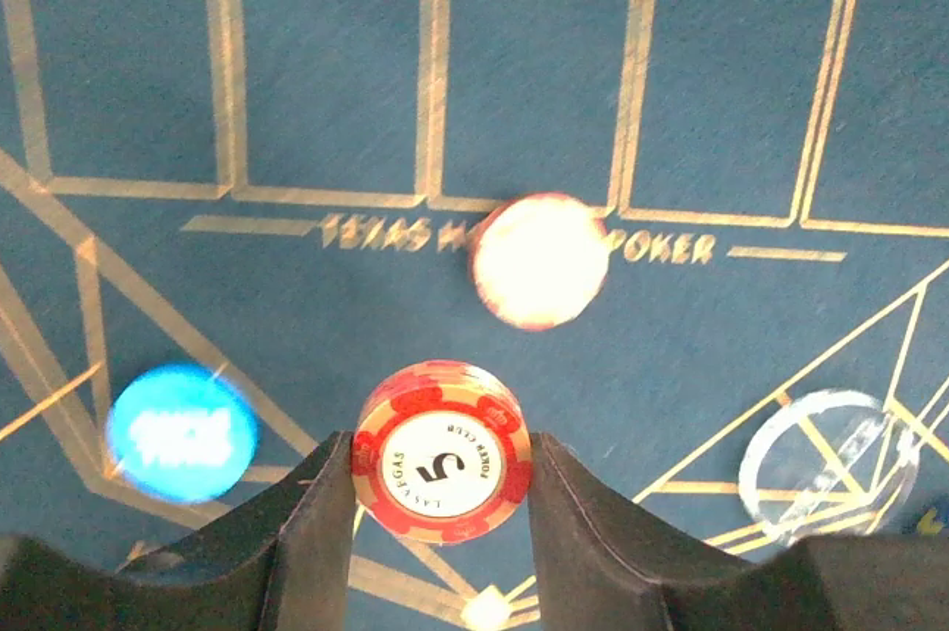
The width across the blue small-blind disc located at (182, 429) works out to 2.0in.
